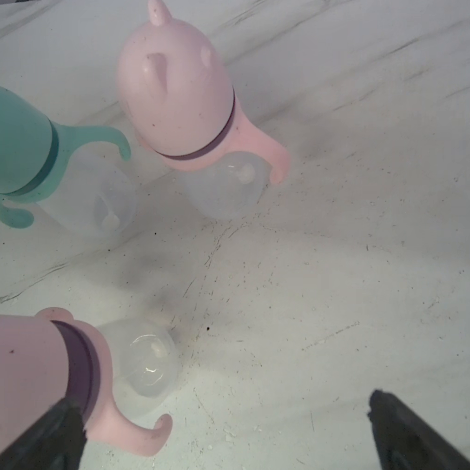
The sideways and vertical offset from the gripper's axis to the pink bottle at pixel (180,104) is 1.0 inches left and 2.8 inches up.
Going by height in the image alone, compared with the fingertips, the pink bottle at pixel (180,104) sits higher.
